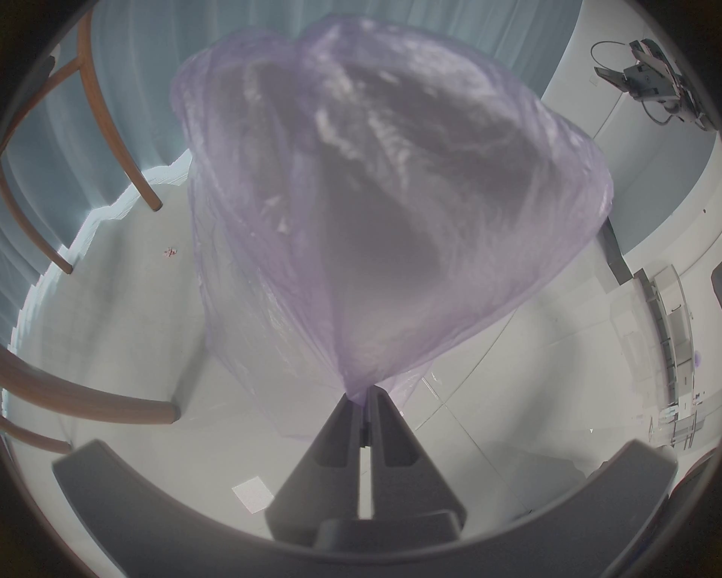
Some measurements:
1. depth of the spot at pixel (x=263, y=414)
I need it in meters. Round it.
That's 0.19 meters.
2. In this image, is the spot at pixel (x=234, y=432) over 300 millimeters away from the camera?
No
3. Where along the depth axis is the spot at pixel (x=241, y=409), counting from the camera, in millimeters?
Looks like 184 millimeters.
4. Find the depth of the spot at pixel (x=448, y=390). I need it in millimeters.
About 226 millimeters from the camera.
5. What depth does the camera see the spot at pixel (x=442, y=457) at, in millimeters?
186 millimeters.
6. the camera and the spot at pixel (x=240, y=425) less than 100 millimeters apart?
No
